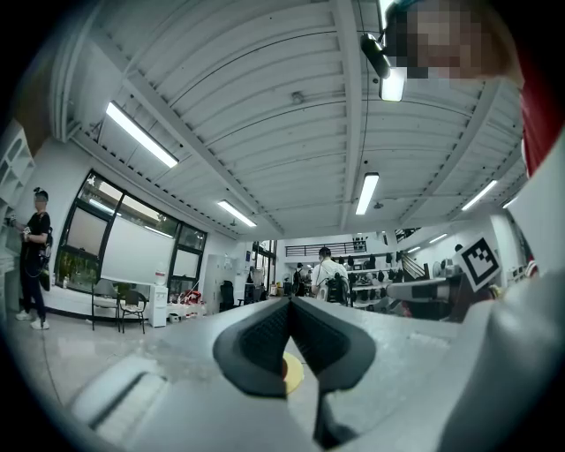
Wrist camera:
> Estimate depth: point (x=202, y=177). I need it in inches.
80.3
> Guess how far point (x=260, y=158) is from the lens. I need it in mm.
1718
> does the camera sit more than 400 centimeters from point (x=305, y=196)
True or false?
False.
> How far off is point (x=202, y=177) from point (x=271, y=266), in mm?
4420
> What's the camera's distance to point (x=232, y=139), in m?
1.426
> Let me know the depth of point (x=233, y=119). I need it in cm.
117.9
